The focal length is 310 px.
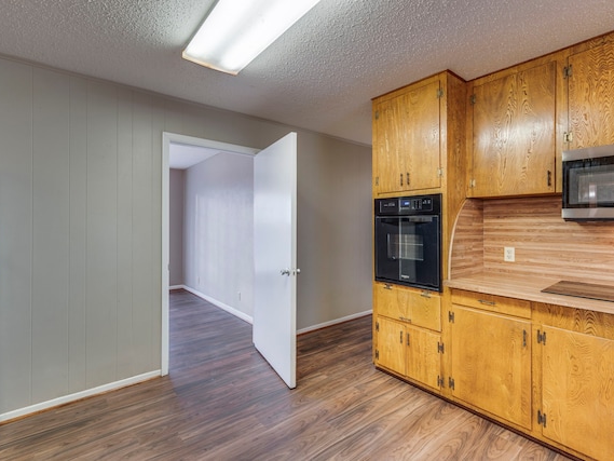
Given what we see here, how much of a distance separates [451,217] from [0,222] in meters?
3.13

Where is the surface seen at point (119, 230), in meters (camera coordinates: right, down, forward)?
(-1.52, 0.00, 2.46)

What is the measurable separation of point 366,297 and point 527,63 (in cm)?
318

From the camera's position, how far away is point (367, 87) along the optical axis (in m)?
2.55

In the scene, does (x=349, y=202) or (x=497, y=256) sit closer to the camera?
(x=497, y=256)

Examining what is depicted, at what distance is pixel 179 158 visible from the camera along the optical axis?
17.8 ft

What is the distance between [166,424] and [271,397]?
2.41 feet

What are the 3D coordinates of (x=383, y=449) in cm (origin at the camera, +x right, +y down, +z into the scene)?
(45, 129, 183)

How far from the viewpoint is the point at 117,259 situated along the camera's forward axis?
96.5 inches

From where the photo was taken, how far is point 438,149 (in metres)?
2.33

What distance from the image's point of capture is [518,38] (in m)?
1.90

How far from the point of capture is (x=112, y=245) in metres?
2.43

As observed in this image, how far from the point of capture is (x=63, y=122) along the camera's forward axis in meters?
2.21

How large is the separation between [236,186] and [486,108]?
3260 mm

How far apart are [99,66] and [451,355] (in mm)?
3287

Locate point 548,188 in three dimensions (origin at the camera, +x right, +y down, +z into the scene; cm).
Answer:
(162, -28, 210)

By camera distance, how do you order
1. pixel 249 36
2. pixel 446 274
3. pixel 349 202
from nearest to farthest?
pixel 249 36 < pixel 446 274 < pixel 349 202

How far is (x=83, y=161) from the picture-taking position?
7.54 feet

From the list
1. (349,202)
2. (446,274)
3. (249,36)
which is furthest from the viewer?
(349,202)

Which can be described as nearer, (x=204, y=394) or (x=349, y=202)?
(x=204, y=394)

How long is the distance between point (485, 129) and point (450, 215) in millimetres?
725

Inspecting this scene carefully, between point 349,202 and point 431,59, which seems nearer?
point 431,59

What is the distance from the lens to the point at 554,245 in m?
2.32
